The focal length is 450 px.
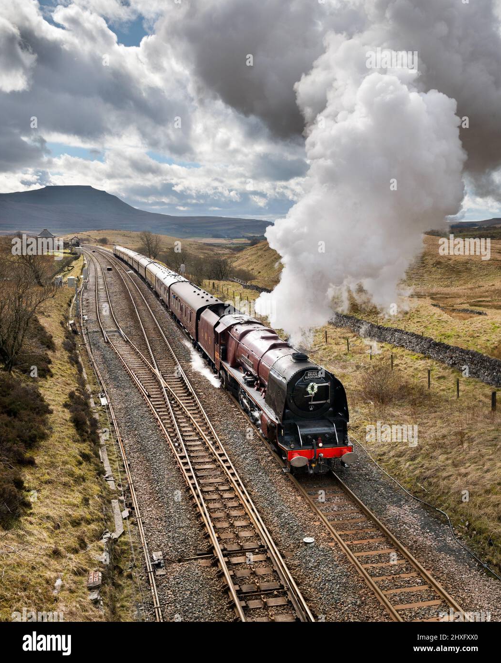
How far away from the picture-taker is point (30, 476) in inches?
514

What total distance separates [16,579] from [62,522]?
8.04 ft

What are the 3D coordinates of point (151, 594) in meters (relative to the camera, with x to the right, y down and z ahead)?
(-2.18, 5.79, 9.80)

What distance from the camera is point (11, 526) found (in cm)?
1060

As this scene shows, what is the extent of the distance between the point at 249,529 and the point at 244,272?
62.0 meters

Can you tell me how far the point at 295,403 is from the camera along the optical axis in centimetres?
1462

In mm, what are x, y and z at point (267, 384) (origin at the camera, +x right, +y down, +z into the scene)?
(614, 1939, 16295)

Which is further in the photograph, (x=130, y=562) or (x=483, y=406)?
(x=483, y=406)

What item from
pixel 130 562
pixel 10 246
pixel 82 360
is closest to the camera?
pixel 130 562

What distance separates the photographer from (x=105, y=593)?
376 inches

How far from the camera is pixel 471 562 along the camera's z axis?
35.5 ft

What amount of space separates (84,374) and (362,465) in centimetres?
1588

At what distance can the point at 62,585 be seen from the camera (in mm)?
9367

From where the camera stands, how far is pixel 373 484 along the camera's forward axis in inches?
570

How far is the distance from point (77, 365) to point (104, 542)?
1556 centimetres

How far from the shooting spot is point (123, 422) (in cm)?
1884

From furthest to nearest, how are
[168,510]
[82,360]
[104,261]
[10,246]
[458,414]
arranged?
1. [104,261]
2. [10,246]
3. [82,360]
4. [458,414]
5. [168,510]

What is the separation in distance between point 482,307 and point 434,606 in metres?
32.2

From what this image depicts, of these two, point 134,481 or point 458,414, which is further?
point 458,414

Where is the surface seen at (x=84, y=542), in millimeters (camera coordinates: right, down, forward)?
(-4118, 5232, 11054)

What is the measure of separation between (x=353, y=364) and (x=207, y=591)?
1840 centimetres

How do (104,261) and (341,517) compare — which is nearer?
(341,517)

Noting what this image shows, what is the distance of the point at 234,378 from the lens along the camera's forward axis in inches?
787
